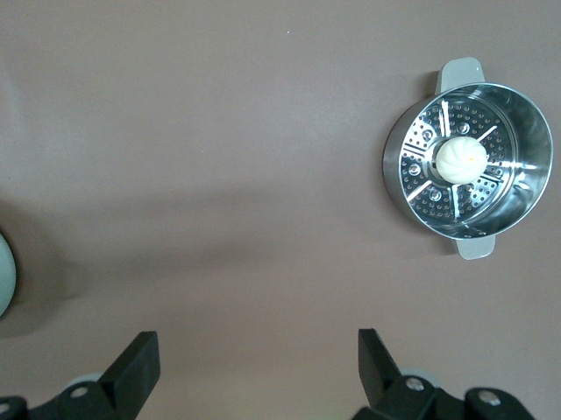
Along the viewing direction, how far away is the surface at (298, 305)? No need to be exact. 24 inches.
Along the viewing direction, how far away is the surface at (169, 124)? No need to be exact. 22 inches.
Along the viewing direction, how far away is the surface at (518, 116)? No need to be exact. 21 inches.
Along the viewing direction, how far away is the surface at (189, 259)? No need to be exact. 23 inches.
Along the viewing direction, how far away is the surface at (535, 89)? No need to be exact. 22 inches.
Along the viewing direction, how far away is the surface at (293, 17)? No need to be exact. 21 inches.
